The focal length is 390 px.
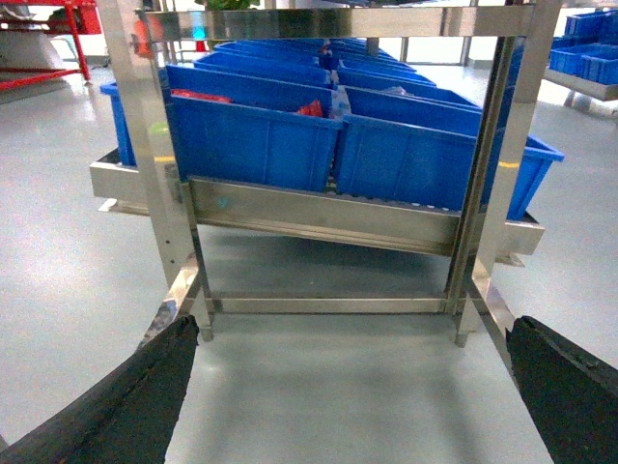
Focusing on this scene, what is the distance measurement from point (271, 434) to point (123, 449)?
686 mm

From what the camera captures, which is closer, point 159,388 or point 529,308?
point 159,388

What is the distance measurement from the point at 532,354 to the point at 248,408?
2.386ft

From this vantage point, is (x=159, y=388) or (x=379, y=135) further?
(x=379, y=135)

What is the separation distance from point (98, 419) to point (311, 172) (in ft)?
2.576

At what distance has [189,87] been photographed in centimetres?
105.9

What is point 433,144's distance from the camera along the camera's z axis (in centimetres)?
80.4

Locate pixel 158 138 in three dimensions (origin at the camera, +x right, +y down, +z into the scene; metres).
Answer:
(-0.261, -0.171, 0.642)

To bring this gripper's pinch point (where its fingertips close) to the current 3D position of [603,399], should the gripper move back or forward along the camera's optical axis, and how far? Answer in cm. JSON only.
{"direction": "back", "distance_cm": 3.2}

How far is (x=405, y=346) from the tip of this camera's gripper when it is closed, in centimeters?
82.1

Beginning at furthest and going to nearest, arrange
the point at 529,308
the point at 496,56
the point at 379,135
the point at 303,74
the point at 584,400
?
1. the point at 303,74
2. the point at 529,308
3. the point at 379,135
4. the point at 496,56
5. the point at 584,400

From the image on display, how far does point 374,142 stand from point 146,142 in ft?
1.433

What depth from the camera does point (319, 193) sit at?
2.672 feet

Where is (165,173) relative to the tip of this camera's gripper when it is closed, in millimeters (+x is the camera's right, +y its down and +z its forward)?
(-270, -141, 571)

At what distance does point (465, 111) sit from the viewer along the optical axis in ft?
3.570

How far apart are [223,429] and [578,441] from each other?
2.360 ft

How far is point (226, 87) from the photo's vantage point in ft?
3.467

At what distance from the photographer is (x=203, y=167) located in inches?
32.66

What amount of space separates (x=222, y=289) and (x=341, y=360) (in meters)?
0.383

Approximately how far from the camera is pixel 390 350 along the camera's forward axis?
0.858 meters

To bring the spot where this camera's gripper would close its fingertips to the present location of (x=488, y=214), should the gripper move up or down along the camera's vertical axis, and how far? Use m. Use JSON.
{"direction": "up", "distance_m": 0.072}

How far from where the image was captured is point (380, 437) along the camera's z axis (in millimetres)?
686

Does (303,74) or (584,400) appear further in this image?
(303,74)

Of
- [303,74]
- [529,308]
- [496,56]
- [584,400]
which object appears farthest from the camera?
[303,74]

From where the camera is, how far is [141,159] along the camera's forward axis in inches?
27.43

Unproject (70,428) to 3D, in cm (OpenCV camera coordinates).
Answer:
(-4.2, 3.2, 6.6)

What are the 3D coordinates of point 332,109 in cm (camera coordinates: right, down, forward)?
(3.9, -30.3, 88.8)
